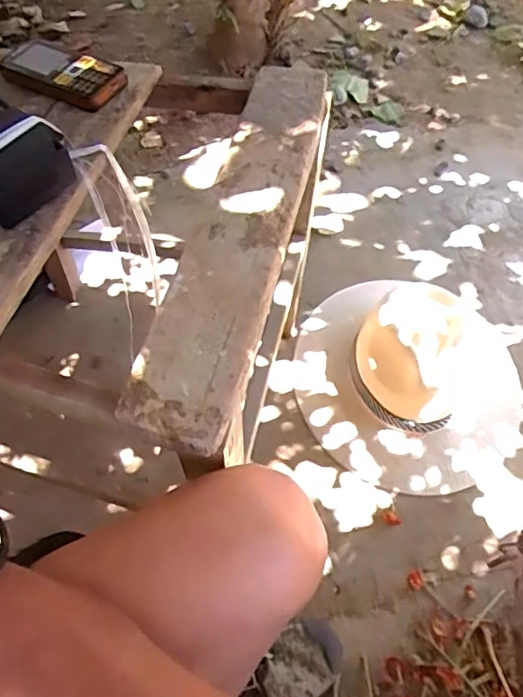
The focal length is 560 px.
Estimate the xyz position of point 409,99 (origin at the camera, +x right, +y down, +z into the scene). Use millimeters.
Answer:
(335, -568, 1256)

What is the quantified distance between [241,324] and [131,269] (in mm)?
628

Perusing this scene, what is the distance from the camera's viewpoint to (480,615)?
750mm

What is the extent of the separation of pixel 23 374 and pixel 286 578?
0.220 m

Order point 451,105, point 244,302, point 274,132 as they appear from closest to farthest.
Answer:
point 244,302
point 274,132
point 451,105

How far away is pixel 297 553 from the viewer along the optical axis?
0.343m

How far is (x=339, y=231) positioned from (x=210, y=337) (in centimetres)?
69.3

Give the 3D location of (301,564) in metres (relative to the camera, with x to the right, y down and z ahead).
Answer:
(0.023, 0.126, 0.345)

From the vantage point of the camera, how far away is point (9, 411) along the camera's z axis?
81.6 centimetres

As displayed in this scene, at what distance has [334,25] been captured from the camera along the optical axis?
1.348 meters

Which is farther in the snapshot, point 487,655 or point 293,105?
point 487,655

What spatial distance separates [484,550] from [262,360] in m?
0.419

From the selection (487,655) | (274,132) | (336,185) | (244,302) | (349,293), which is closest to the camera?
(244,302)

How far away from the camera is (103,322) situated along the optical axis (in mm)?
931

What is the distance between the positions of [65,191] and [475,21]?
53.59 inches

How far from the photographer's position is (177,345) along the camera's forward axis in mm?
387

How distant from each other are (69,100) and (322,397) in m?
0.529

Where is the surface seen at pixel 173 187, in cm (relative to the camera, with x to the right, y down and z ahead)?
(-17.1, -31.5, 106.1)

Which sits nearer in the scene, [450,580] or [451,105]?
[450,580]

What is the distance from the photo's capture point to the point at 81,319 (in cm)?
92.9

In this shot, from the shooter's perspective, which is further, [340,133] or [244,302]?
[340,133]

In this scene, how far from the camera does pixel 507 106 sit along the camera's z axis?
1.256 metres

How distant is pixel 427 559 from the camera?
77.0 cm
